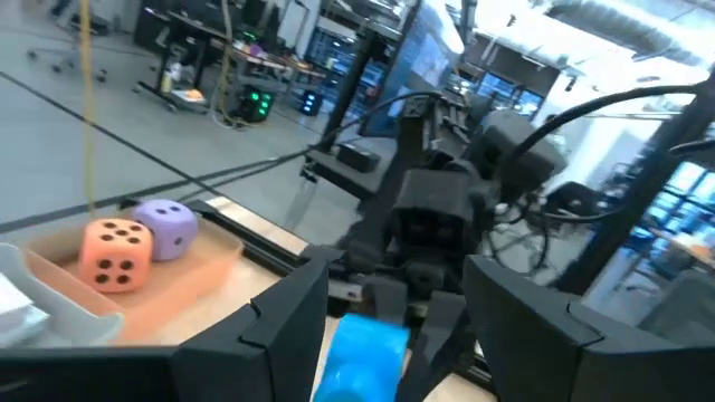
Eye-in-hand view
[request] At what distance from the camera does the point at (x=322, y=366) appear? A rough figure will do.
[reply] About 566 mm
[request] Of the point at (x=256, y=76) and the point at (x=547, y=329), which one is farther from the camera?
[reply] The point at (x=256, y=76)
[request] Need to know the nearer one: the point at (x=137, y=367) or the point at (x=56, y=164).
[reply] The point at (x=137, y=367)
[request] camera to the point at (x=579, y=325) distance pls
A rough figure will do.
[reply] About 63 mm
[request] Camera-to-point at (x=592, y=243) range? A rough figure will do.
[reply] About 578 mm
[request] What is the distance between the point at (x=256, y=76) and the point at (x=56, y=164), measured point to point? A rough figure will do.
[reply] About 2867 mm
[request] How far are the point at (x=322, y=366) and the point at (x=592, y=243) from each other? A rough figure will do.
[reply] About 474 mm
